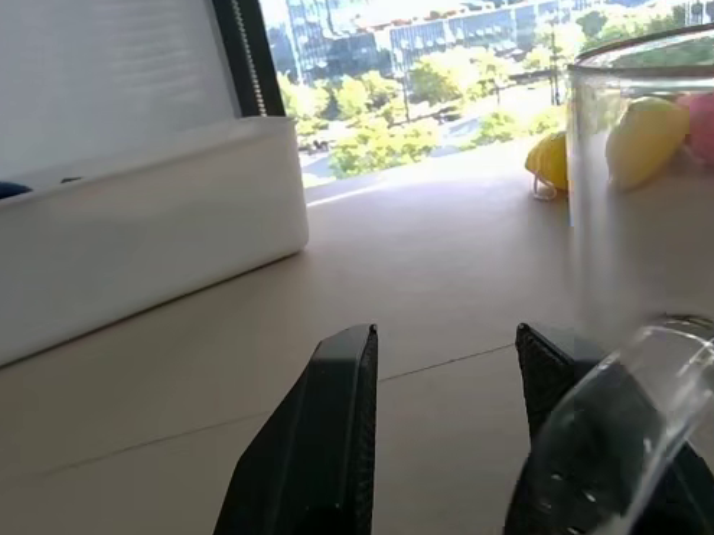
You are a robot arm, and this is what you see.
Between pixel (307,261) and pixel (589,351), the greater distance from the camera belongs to pixel (307,261).
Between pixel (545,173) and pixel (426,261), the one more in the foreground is pixel (426,261).
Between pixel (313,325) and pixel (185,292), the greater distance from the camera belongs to pixel (185,292).
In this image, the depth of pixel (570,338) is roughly 9 cm.
